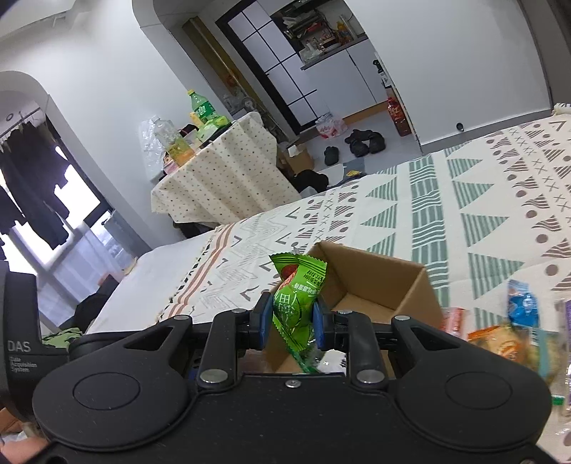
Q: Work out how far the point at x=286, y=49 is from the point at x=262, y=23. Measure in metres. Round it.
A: 0.5 meters
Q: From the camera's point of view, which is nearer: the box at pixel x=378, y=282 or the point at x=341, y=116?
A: The box at pixel x=378, y=282
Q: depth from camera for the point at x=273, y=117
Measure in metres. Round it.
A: 3.2 meters
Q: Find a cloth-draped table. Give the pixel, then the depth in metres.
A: x=221, y=171, 0.9 meters
